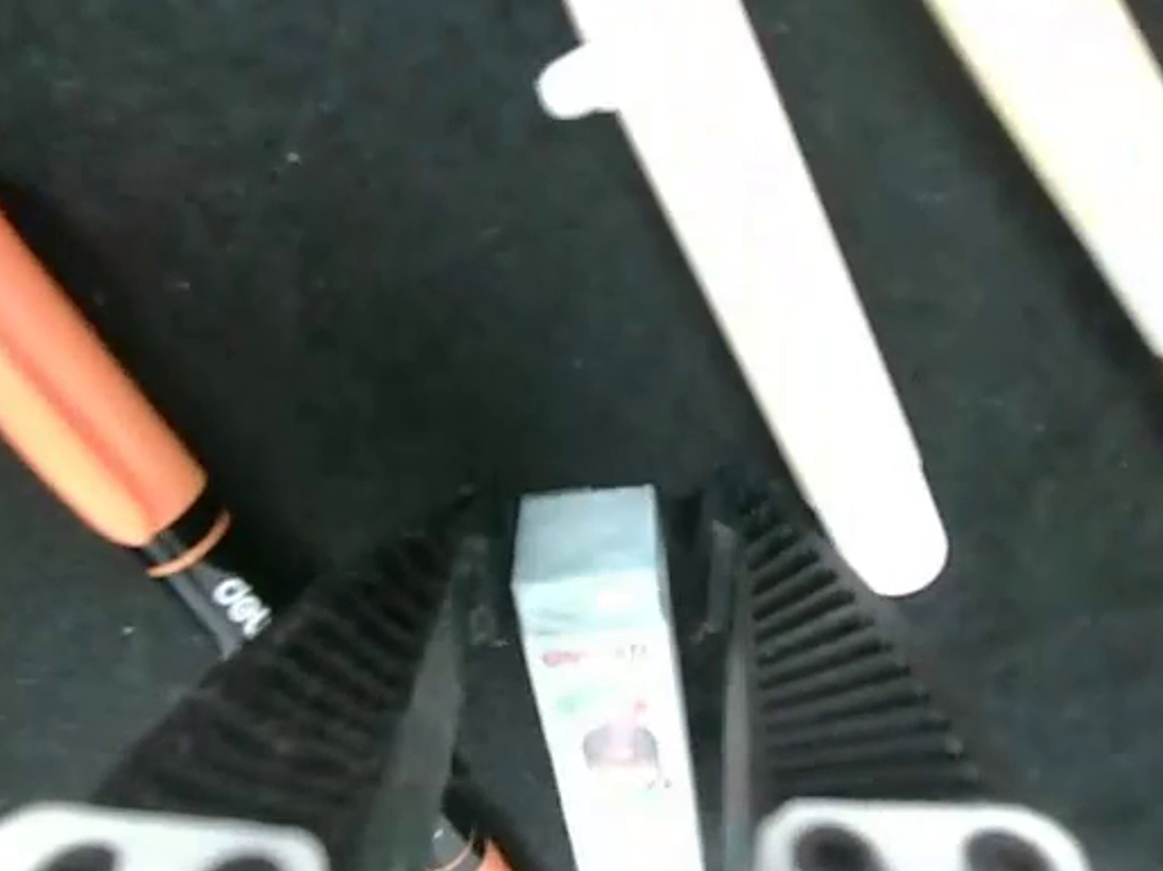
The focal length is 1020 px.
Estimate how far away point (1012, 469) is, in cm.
11.3
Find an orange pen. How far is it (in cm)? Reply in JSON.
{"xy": [46, 378], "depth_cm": 10.3}
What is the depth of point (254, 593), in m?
0.12
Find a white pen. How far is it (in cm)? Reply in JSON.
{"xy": [725, 279], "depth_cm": 9.3}
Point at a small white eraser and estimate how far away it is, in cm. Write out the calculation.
Location: (598, 720)
Endpoints: (537, 705), (681, 688)
Apparent size = √((681 - 537)² + (705 - 688)²) = 145 px
Actual size ≈ 1.7 cm
Distance from the camera = focal length · actual size / apparent size = 1020 · 1.7 / 145 = 12.0 cm
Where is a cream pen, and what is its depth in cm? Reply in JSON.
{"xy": [1082, 96], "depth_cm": 8.4}
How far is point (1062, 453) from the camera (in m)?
0.11
